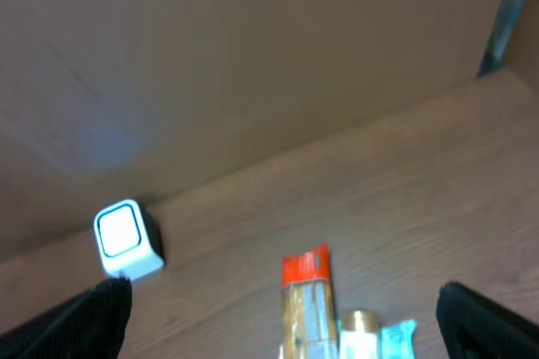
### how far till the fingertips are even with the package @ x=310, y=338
The gripper's remaining advance to be level with the package @ x=310, y=338 is 22.8 centimeters.

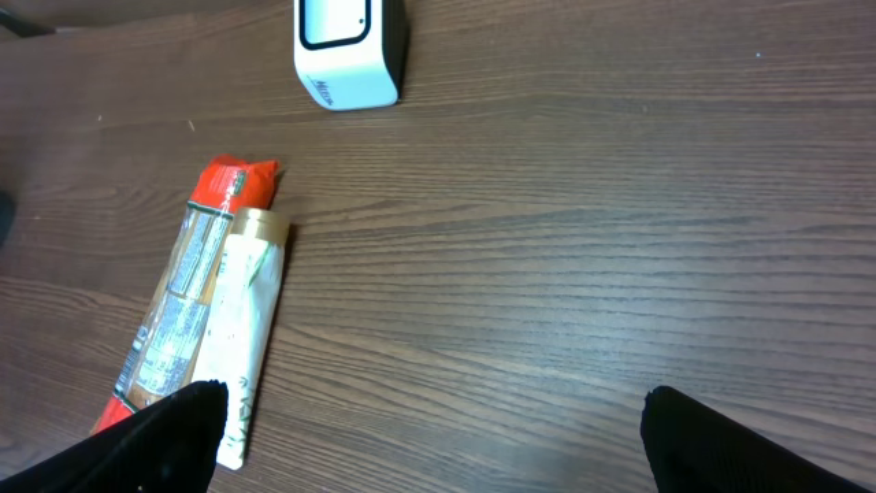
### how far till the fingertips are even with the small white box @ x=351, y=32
The gripper's remaining advance to be level with the small white box @ x=351, y=32 is 34.9 centimeters.

